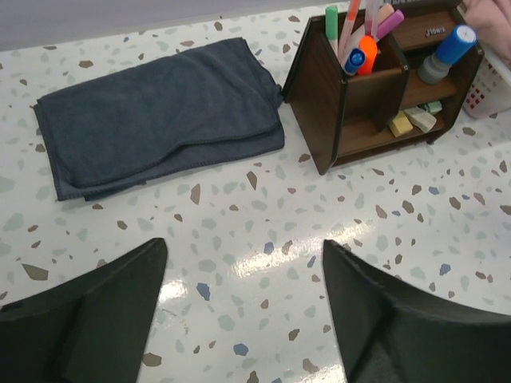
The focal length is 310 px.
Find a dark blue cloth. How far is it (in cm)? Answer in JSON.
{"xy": [200, 107], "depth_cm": 41.9}
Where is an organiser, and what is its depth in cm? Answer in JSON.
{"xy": [332, 112], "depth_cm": 33.7}
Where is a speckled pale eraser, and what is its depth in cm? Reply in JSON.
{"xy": [400, 125], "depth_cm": 39.0}
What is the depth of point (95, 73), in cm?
43.8
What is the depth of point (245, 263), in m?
0.364
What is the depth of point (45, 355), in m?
0.062
